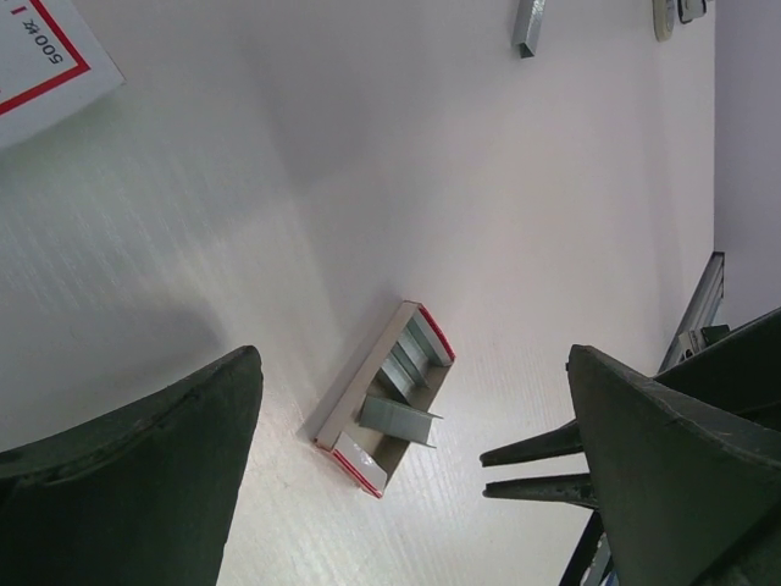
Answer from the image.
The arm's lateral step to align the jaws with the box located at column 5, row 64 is 76 mm to the left.
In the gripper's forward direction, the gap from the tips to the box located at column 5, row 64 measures 15 mm.
